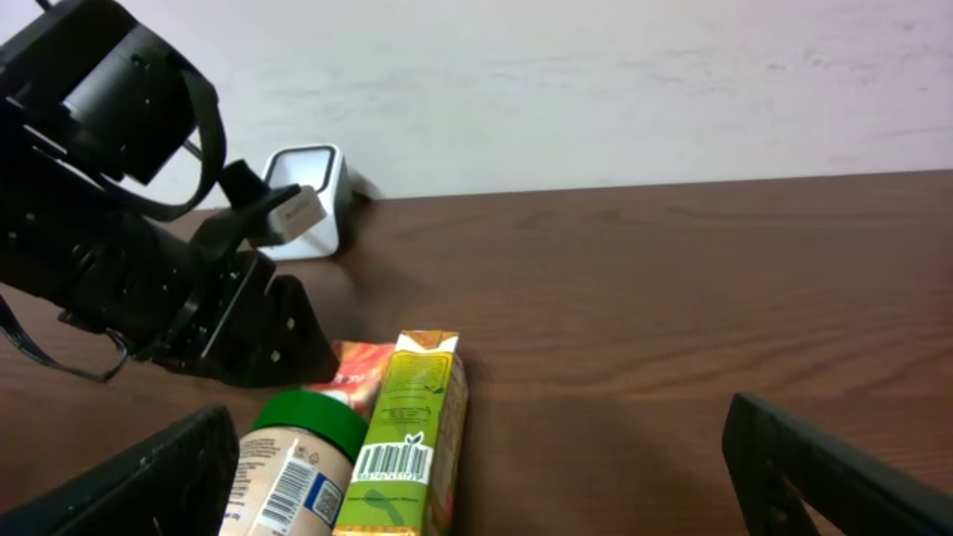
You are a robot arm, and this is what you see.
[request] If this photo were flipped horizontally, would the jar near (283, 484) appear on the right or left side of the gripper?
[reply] right
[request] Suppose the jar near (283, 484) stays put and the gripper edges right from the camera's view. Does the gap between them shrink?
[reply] no
